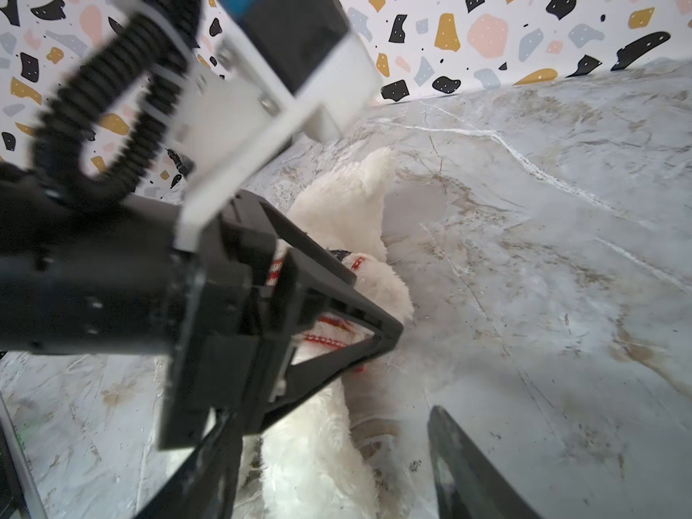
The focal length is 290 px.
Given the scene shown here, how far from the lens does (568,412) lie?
20.2cm

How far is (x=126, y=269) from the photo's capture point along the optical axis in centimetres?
8.9

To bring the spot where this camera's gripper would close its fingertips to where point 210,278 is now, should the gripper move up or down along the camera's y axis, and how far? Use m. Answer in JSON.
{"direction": "up", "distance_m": 0.045}

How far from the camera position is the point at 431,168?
0.405 m

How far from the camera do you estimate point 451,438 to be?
79 mm

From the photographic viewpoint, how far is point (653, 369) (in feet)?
0.661

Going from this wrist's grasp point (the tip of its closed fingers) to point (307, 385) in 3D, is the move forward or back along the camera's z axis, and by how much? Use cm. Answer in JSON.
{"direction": "forward", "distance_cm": 2.9}

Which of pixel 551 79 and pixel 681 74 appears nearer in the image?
pixel 681 74

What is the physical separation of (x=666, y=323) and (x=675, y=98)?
0.275 meters

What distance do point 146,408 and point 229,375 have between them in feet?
1.069

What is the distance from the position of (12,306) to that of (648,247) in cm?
38.0

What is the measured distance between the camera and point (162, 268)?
0.094m

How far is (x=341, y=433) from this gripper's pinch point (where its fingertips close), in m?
0.109

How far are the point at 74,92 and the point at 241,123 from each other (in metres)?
0.043

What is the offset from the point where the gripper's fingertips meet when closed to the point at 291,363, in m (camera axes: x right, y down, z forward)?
(-0.019, -0.008, 0.030)

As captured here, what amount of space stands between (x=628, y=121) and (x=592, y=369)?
28.7cm

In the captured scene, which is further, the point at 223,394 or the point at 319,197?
the point at 319,197

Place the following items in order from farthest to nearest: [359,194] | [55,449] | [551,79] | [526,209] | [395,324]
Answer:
[551,79] > [55,449] > [526,209] > [359,194] > [395,324]

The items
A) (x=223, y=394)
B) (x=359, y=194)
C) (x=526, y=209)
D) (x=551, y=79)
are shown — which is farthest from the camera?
(x=551, y=79)

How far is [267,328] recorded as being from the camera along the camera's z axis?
0.097 m

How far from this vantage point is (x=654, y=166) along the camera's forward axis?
292 millimetres

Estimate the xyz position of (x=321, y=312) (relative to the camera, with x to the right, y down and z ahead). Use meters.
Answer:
(-0.009, 0.018, 0.107)

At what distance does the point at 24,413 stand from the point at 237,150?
56.4 cm

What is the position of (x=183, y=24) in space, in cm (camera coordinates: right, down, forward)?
(-4.5, -6.0, 7.7)

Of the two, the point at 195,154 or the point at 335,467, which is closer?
the point at 195,154

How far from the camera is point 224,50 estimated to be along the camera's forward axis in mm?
88

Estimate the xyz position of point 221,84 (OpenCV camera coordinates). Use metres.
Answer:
(-0.041, -0.053, 0.093)
